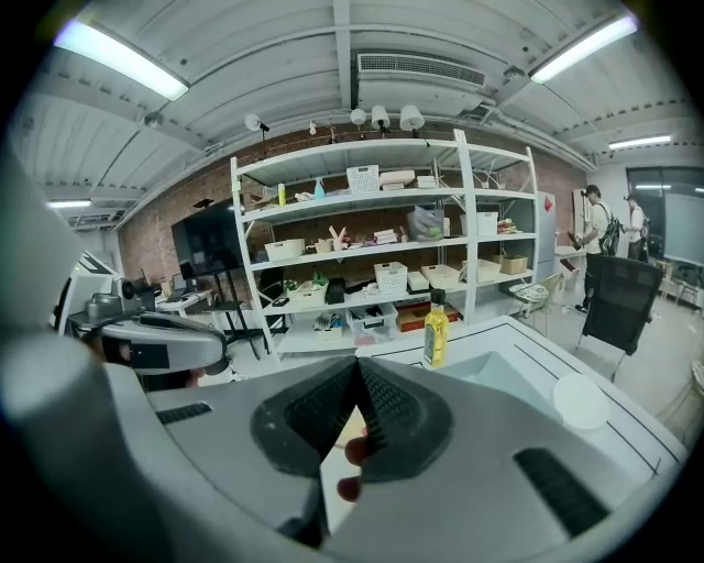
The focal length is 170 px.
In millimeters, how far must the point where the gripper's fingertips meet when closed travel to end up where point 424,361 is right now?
415

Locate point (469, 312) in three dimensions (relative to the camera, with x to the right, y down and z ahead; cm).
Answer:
(113.8, 34.8, 146.9)

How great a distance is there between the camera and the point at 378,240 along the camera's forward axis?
4.468ft

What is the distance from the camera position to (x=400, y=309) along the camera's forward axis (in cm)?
187.9

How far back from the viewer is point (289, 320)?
214.4 cm

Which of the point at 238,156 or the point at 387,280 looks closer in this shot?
the point at 387,280

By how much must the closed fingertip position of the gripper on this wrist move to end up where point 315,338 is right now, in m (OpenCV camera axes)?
(-0.434, 0.595, 1.604)

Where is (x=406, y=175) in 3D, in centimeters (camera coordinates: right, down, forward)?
(37.6, -76.9, 109.7)

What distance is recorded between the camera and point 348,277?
205.6 centimetres

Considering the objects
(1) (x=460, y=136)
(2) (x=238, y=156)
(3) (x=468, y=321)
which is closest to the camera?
(1) (x=460, y=136)

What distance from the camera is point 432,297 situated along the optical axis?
36.4cm

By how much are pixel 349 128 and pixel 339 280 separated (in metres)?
1.872

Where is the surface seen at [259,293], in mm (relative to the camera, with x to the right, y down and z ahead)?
(-931, 142, 1463)

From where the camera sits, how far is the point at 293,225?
1.902 m

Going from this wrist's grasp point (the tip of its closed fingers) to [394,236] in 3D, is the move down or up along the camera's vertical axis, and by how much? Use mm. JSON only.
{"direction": "up", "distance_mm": 402}

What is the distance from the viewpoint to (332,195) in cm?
125.9

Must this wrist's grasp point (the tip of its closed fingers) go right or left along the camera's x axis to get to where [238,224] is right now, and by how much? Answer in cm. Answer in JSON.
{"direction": "left", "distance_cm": 102.8}

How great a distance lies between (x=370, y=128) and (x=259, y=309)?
241.0cm

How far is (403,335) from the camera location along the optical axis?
1550 millimetres

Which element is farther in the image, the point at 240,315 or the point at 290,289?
the point at 240,315

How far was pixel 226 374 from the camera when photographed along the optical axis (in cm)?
140.2

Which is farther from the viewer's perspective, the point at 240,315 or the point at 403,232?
the point at 240,315

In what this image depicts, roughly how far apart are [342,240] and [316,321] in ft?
2.800

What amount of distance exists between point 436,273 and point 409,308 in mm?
586

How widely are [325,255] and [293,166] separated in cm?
91.9

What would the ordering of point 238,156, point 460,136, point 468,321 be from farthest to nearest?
point 238,156
point 468,321
point 460,136

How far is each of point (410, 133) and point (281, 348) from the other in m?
2.950
